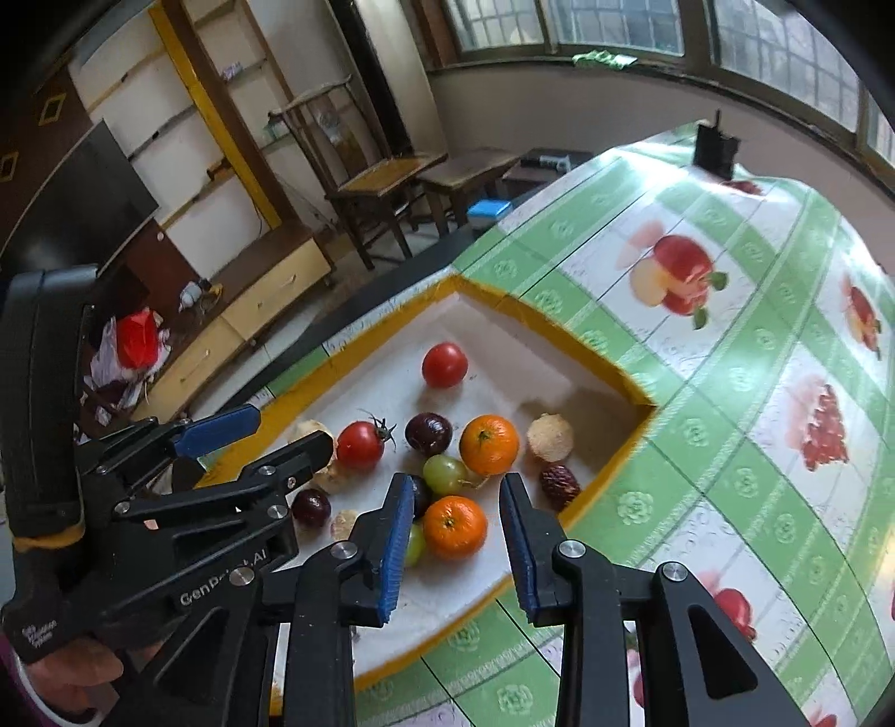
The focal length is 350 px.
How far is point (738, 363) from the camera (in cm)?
19.9
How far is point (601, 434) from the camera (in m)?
0.204
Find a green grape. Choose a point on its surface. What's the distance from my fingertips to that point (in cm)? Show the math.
Where the fingertips would meet: at (453, 491), depth ~ 12.9 cm
Green grape: at (446, 475), depth ~ 19.7 cm
Forward = object depth - fingertip depth = 19.7 - 12.9 = 6.8 cm
Right of the fingertips ~ -0.4 cm
Down from the fingertips ~ 0.9 cm
Distance = sqrt(forward**2 + right**2 + down**2) = sqrt(6.8**2 + (-0.4)**2 + 0.9**2) = 6.9 cm
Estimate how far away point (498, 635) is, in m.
0.161
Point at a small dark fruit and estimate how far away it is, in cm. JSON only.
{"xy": [312, 508], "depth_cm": 20.7}
